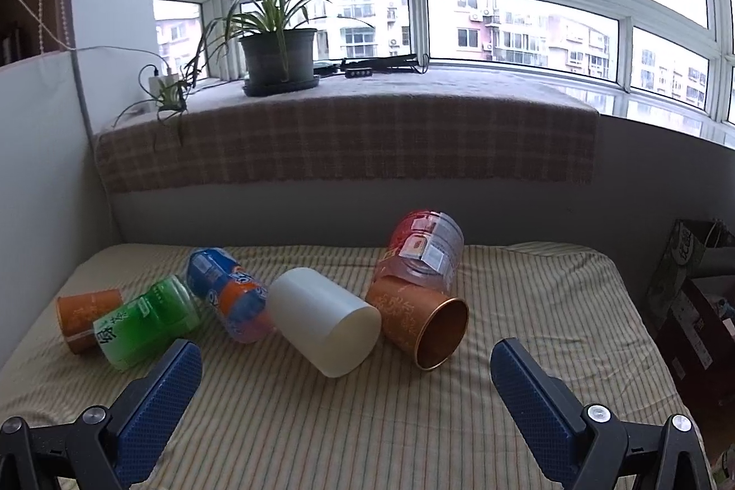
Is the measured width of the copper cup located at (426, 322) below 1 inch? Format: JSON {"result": false}
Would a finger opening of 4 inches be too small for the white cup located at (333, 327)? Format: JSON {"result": false}
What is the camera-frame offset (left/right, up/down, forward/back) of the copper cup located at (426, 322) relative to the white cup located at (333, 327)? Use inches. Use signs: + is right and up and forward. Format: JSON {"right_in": 2.9, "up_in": 0.1, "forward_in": 0.1}
